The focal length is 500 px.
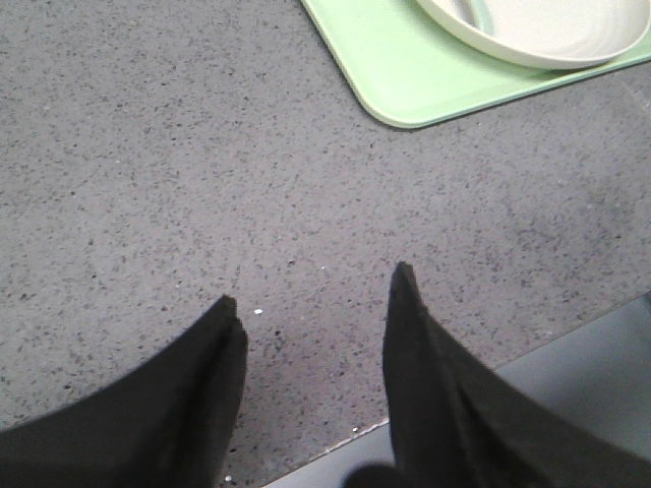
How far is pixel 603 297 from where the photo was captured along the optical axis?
0.309m

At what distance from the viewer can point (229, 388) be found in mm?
105

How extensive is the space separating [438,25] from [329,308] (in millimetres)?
249

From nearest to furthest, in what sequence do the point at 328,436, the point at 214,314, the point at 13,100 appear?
the point at 214,314 → the point at 328,436 → the point at 13,100

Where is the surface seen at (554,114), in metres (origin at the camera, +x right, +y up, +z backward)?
(0.171, 0.080, -0.375)

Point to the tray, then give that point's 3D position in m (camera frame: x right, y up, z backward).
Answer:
(407, 70), at (0.059, 0.111, -0.367)

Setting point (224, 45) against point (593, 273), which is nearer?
point (593, 273)

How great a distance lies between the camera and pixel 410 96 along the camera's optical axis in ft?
1.170

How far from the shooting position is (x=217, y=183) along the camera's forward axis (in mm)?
300

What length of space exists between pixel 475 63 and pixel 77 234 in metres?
0.300

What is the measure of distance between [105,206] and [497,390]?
253mm

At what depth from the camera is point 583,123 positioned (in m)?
0.376

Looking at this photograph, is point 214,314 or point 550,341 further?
point 550,341

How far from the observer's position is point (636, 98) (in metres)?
0.399

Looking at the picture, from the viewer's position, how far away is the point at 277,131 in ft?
1.066

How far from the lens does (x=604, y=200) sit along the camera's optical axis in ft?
1.131

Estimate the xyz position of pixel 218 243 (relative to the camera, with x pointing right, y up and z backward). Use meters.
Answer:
(-0.061, -0.012, -0.283)

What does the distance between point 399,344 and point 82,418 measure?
0.070 m
